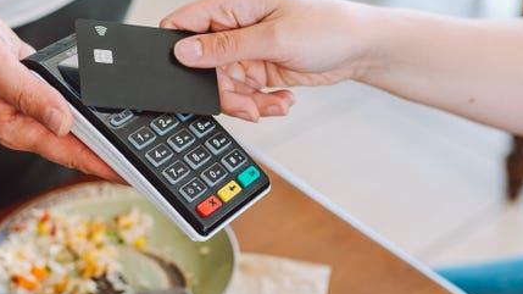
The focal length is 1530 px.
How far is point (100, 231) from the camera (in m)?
1.086
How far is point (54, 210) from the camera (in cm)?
109.9
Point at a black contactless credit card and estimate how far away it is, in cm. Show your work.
Pixel: (140, 71)
Opposite edges: (76, 40), (220, 101)
Apparent size = √((220 − 76)² + (101 − 40)²) = 156 px
Actual size ≈ 9.8 cm
Depth = focal length × actual size / apparent size = 1530 × 9.8 / 156 = 96.1 cm
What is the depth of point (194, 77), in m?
0.979
